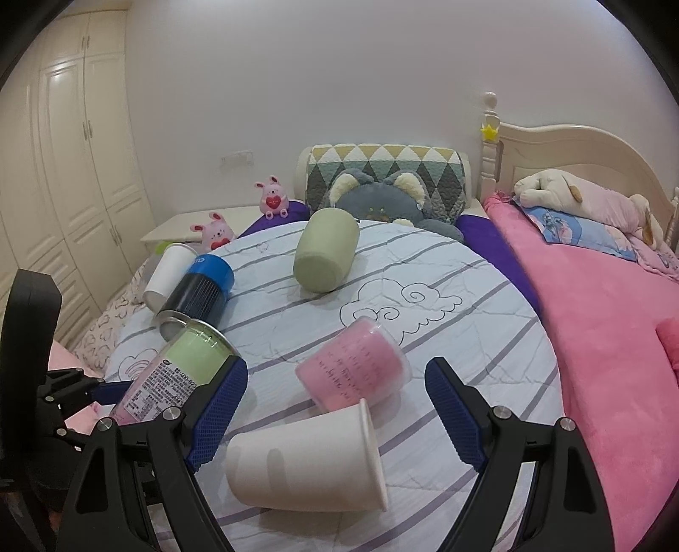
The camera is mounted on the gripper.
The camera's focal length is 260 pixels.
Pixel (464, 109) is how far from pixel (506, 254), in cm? 71.1 cm.
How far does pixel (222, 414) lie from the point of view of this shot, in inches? 3.3 in.
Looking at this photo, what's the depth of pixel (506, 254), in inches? 25.0 in.
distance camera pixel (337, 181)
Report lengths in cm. 95.1 cm.
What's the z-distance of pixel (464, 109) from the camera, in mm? 832 mm.
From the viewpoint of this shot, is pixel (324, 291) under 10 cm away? No.
